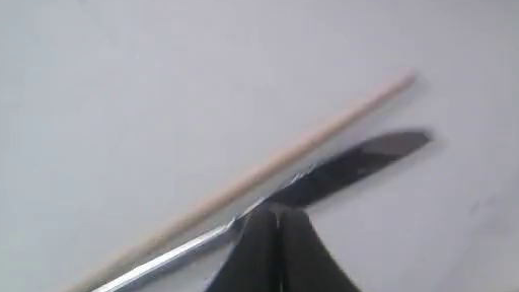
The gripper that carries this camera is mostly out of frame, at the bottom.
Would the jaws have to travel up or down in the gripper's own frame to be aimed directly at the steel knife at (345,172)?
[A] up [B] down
[B] down
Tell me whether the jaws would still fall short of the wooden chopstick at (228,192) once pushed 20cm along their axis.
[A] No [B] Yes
[A] No
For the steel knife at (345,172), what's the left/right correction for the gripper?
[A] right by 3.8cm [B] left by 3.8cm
[A] right by 3.8cm
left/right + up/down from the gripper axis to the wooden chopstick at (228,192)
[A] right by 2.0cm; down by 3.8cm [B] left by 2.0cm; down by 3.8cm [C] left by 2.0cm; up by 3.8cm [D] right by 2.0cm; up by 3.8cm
[B] left by 2.0cm; down by 3.8cm
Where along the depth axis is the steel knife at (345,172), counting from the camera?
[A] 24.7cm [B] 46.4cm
[A] 24.7cm
